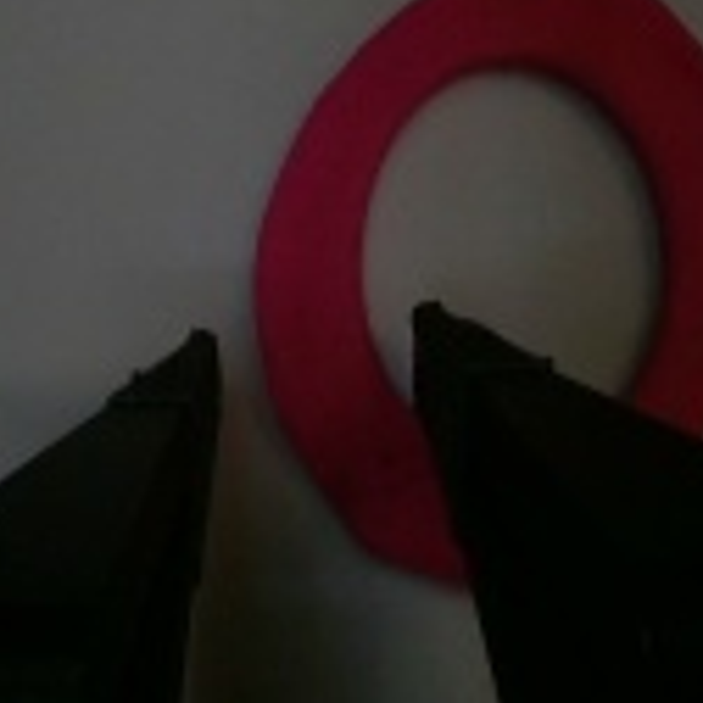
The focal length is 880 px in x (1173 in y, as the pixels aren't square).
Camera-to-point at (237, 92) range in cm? 15.4
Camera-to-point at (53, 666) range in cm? 7.2
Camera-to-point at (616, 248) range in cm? 15.6
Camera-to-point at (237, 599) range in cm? 14.8
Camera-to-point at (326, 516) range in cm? 15.0
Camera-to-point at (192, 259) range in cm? 15.2
